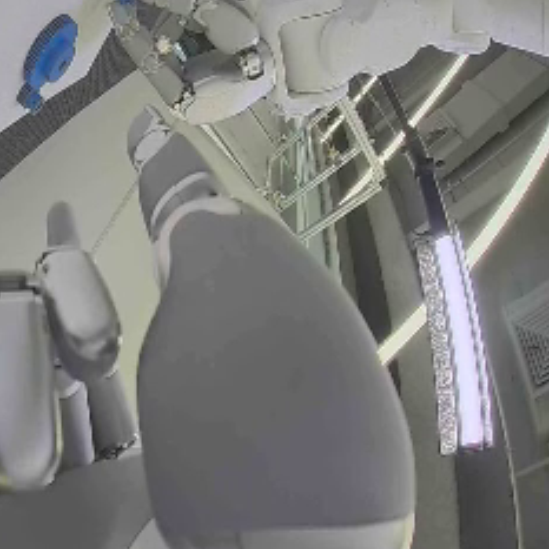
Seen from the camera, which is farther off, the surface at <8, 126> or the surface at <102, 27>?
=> the surface at <102, 27>
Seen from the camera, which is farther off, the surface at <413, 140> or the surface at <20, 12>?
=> the surface at <413, 140>
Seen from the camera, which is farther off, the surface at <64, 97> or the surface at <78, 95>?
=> the surface at <78, 95>
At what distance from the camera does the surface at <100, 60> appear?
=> around 36.8 cm
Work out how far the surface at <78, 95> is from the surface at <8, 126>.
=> around 20.2 cm
